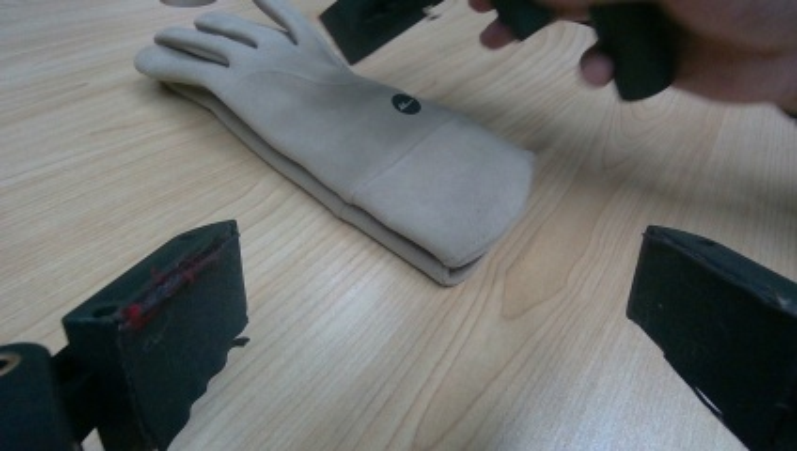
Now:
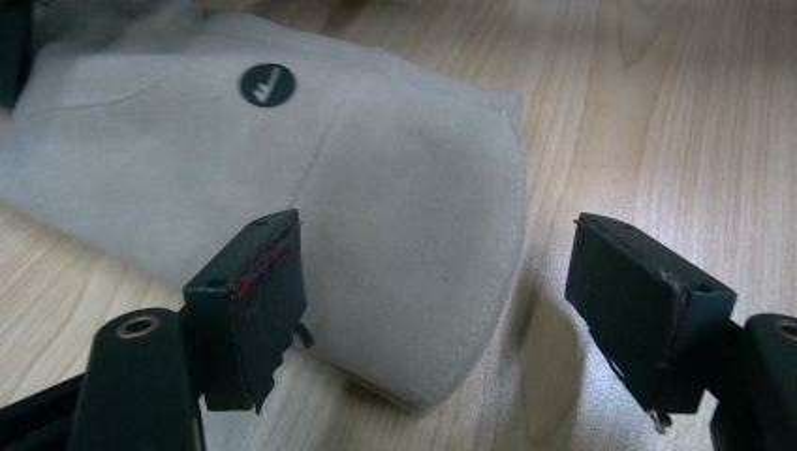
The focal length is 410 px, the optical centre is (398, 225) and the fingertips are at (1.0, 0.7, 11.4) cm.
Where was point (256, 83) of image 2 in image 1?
[401, 101]
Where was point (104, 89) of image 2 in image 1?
[323, 78]
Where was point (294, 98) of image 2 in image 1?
[417, 114]
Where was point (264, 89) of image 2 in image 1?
[403, 104]
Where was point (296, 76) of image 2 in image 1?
[421, 106]
